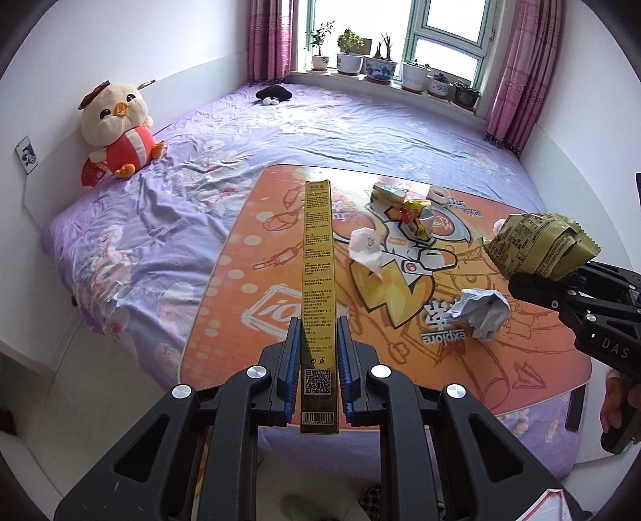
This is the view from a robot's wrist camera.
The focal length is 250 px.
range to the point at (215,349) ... 204 millimetres
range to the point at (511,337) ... 219 millimetres
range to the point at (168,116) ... 1030 millimetres
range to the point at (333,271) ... 132 millimetres
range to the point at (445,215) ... 348 millimetres
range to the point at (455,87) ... 1194 millimetres
